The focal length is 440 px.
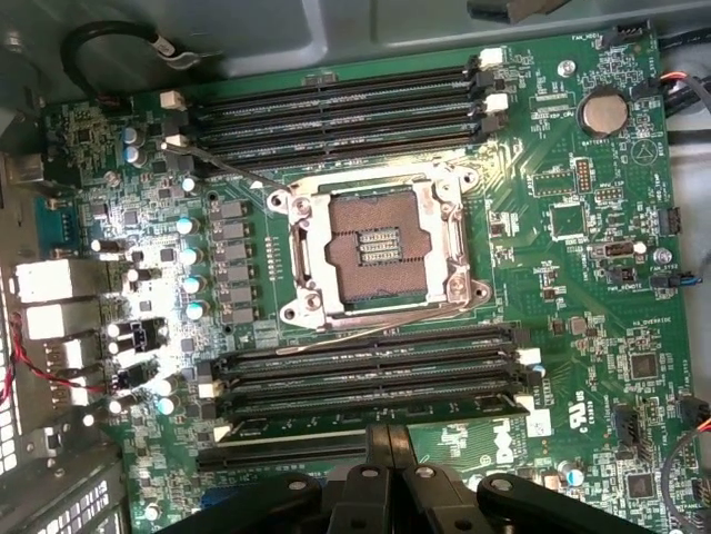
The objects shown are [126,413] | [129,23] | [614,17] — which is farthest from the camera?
[126,413]

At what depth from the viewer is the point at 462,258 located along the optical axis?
0.208 m

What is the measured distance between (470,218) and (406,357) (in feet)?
0.245

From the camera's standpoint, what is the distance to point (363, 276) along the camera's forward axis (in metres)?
0.213

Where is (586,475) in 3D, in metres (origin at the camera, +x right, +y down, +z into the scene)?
(0.113, 0.100, 0.212)

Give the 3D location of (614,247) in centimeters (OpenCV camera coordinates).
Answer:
(12.0, -1.1, 19.9)

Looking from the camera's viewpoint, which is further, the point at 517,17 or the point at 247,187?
the point at 247,187

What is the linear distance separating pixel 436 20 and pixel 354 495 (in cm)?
18.8

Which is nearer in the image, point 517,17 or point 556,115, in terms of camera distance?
point 517,17

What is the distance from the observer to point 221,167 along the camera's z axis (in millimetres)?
215

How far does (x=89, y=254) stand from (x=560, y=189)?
0.778ft

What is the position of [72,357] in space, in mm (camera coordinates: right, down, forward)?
(-135, 41, 208)

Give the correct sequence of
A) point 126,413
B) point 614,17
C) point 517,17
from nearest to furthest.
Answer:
point 517,17 < point 614,17 < point 126,413

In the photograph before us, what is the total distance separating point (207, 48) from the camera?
0.643 ft

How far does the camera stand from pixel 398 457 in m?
0.119

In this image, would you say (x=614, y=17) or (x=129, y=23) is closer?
(x=129, y=23)

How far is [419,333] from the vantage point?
0.700 feet

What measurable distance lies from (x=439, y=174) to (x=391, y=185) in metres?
0.024

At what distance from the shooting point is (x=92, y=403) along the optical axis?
0.717ft

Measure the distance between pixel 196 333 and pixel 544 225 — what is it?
7.11 inches

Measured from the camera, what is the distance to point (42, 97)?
213 millimetres

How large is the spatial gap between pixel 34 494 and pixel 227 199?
0.152m

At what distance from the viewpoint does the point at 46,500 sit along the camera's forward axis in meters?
0.177
